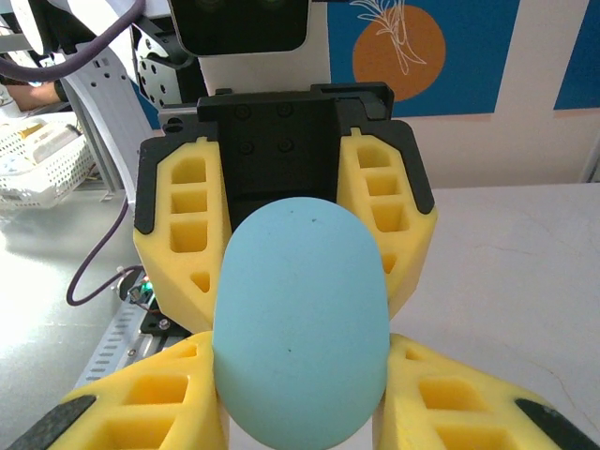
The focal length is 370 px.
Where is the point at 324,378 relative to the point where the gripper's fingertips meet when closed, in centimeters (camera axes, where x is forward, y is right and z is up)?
(-1.7, 0.4, 0.2)

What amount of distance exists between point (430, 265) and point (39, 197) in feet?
2.413

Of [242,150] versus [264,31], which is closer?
[264,31]

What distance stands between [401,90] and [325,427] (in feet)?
2.277

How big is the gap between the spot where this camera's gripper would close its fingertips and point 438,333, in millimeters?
411

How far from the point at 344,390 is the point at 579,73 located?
811mm

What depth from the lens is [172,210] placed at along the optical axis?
0.360ft

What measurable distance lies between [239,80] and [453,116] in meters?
0.659

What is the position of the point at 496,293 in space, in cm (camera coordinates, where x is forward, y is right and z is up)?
(49.9, 27.1, -9.4)

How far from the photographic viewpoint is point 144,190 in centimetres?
11.3

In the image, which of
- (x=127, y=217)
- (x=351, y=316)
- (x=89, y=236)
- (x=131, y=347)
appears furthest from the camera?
(x=127, y=217)

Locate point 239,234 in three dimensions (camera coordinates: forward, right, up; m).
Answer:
(0.092, -0.015, -0.002)

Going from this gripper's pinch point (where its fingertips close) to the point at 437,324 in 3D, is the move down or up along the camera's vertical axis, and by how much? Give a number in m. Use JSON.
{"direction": "down", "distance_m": 0.093}

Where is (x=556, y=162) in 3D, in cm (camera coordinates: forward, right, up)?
(74.9, 53.0, 12.8)

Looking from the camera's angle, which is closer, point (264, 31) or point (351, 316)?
point (351, 316)

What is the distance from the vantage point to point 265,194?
159 millimetres

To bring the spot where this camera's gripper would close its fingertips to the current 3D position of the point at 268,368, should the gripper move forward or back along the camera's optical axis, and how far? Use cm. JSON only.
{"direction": "back", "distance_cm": 1.7}

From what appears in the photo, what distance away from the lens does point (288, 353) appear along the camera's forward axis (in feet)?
0.256

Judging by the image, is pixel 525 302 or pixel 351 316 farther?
pixel 525 302

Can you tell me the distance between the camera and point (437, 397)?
0.071 metres

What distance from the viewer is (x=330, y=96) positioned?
0.463 ft

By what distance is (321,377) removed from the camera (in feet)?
0.252

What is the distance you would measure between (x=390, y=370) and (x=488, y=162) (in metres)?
0.794

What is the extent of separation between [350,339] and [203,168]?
73 millimetres

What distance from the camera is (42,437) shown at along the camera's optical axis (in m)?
0.053

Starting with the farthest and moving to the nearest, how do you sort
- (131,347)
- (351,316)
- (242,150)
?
1. (131,347)
2. (242,150)
3. (351,316)

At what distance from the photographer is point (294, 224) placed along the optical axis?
0.302 feet
